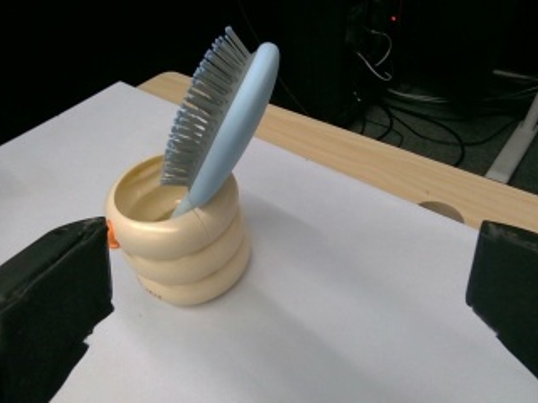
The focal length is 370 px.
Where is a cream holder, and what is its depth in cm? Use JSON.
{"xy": [185, 251], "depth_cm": 25.5}
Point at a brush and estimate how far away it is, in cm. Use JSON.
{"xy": [226, 99], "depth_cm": 18.2}
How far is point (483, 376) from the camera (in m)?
0.239
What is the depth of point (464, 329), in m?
0.263
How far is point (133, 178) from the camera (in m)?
0.296
